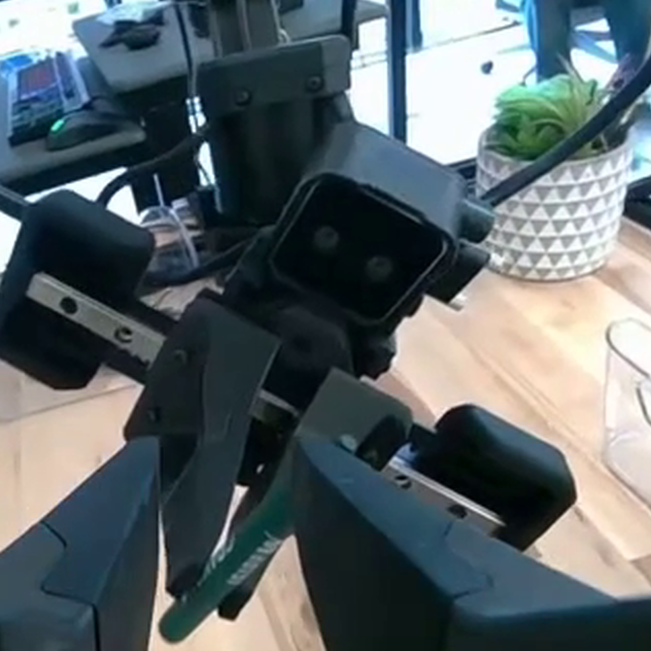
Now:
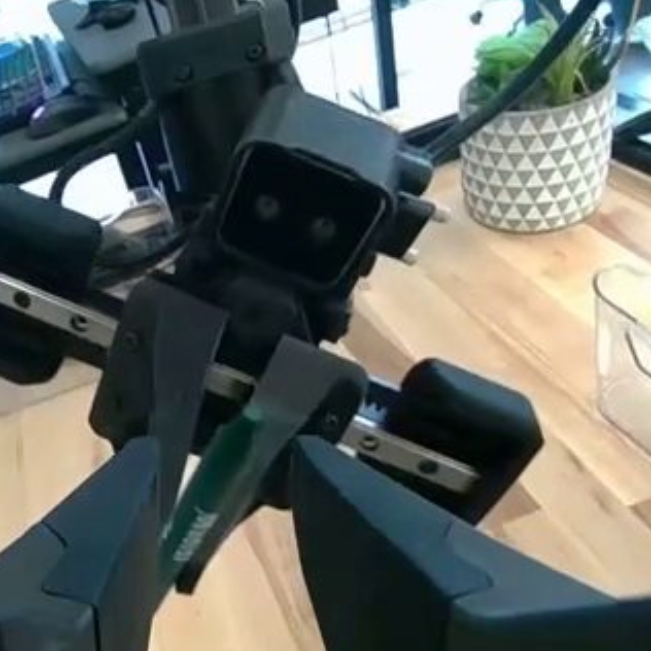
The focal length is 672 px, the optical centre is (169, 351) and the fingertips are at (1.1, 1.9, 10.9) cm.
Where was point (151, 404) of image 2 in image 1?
[200, 423]
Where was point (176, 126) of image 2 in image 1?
[225, 149]
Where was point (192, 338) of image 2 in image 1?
[244, 361]
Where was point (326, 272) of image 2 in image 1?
[376, 309]
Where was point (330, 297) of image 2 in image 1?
[376, 334]
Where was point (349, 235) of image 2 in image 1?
[403, 275]
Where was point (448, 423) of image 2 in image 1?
[480, 470]
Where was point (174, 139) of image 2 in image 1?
[221, 161]
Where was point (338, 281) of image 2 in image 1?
[386, 318]
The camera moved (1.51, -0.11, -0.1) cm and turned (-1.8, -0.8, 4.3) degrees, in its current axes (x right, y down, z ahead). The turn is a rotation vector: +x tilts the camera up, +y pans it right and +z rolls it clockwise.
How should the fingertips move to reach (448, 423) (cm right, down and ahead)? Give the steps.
Same point in image 1: (480, 470)
Lens distortion: small
Without the rotation = (480, 470) rotated by (1.8, 0.8, -4.3) degrees = (497, 425)
Disparity in x = 497 - 448 = 49 px
Pixels from centre = 497 - 169 = 328 px
Depth = (focal length * move right - pixels from centre * move ahead) / disparity = (672 * 1.51 - 328 * (-0.1)) / 49 = (1014.72 - (-32.8)) / 49 = 1047.52 / 49 = 21.4 cm
Right of the camera = (x - centre x) * depth / focal length = (448 - 169) * 21.4 / 672 = 8.9 cm
Down from the camera = (y - centre y) * depth / focal length = (423 - 351) * 21.4 / 672 = 2.3 cm
Offset = (right, down, depth) - fingertips = (8.9, 2.3, 21.4) - (1.1, 1.9, 10.9) = (7.8, 0.4, 10.5) cm
If I closed now, would that point be between the fingertips? no
